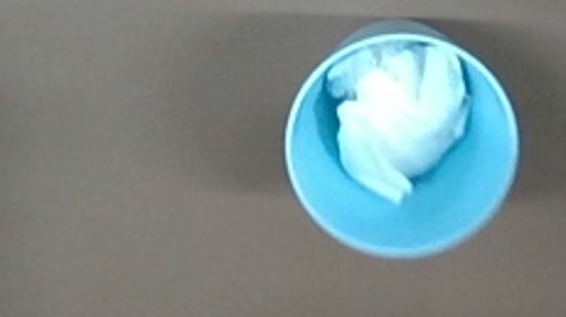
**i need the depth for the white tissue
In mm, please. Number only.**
351

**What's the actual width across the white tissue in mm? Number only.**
49

